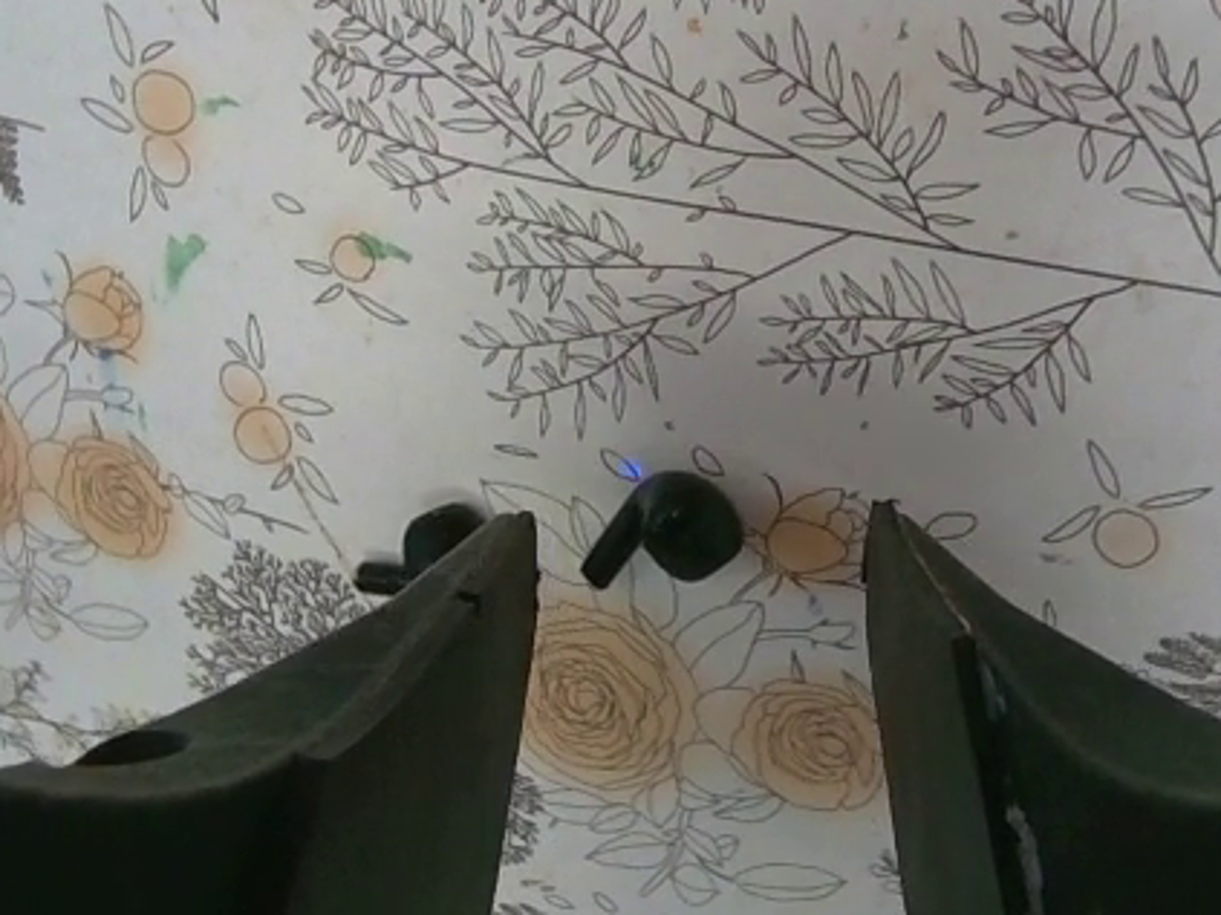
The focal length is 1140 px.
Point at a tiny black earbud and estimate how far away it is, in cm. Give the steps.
Location: (688, 526)
Edge pixels: (605, 531), (740, 522)
Size in pixels = √((740 − 605)² + (531 − 522)²) = 135 px
Physical size ≈ 2.3 cm
Depth = focal length × physical size / size in pixels = 1140 × 2.3 / 135 = 19.4 cm
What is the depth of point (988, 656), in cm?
9.4
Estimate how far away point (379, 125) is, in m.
0.183
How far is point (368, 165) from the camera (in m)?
0.186
